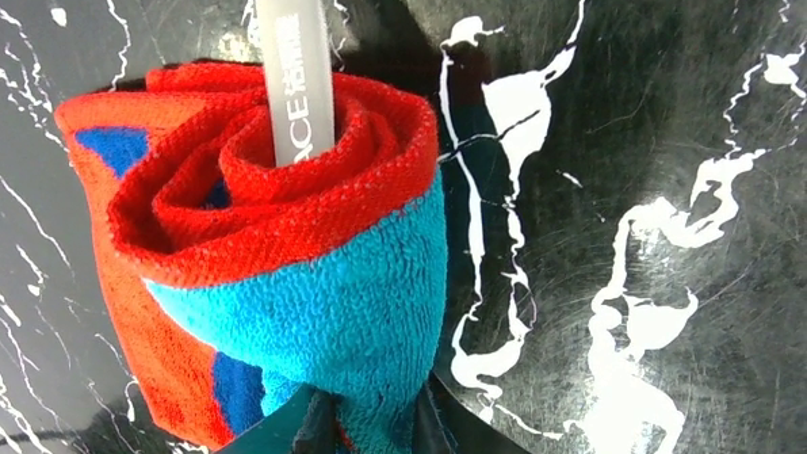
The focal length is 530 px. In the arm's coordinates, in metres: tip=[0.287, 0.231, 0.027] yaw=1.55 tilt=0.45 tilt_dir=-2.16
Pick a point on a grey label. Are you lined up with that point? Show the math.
Grey label: pixel (297, 58)
Where the gripper would land: (396, 334)
Gap right in the picture ~ -0.012 m
Gap up in the picture ~ 0.083 m
Picture right, in the arm's axes = (cos(yaw), sin(yaw)) = (cos(1.55), sin(1.55)) = (0.021, 1.000)
Picture up, in the arm's axes = (-sin(yaw), cos(yaw)) = (-1.000, 0.021)
Move = gap right * picture right + gap up * picture up = -0.012 * (0.021, 1.000) + 0.083 * (-1.000, 0.021) = (-0.083, -0.010) m
Target = tip + move = (0.287, 0.231) + (-0.083, -0.010) = (0.204, 0.221) m
Length of the move = sqrt((-0.083)**2 + (-0.010)**2) = 0.084 m
Lined up (within 0.02 m)? 0.084 >= 0.02, so no
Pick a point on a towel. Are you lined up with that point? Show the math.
Towel: pixel (257, 279)
Where the gripper would land: (396, 334)
Gap right in the picture ~ -0.007 m
Gap up in the picture ~ 0.052 m
Picture right, in the arm's axes = (cos(yaw), sin(yaw)) = (cos(1.55), sin(1.55)) = (0.021, 1.000)
Picture up, in the arm's axes = (-sin(yaw), cos(yaw)) = (-1.000, 0.021)
Move = gap right * picture right + gap up * picture up = -0.007 * (0.021, 1.000) + 0.052 * (-1.000, 0.021) = (-0.052, -0.006) m
Target = tip + move = (0.287, 0.231) + (-0.052, -0.006) = (0.235, 0.225) m
Length of the move = sqrt((-0.052)**2 + (-0.006)**2) = 0.052 m
Lined up (within 0.02 m)? 0.052 >= 0.02, so no
